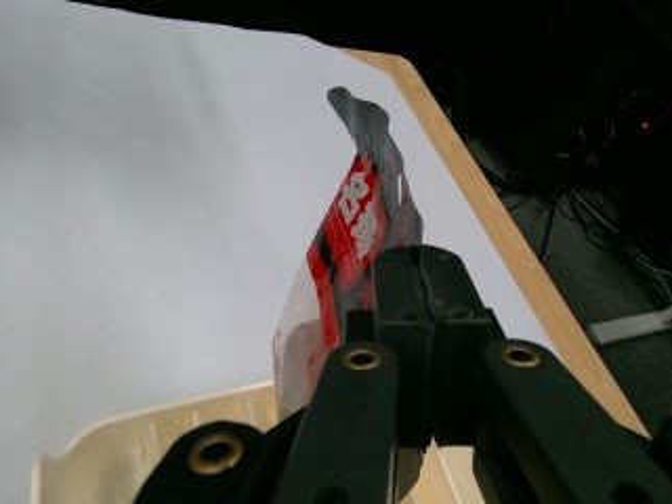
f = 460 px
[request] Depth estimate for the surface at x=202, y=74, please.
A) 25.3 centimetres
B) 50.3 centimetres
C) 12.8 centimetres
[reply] B
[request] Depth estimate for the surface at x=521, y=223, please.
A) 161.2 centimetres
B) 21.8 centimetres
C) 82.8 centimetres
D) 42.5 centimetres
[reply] A
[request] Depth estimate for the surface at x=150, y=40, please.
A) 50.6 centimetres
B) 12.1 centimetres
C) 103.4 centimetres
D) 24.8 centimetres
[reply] A
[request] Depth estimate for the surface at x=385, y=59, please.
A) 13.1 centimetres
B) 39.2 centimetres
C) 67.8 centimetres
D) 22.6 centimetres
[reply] C
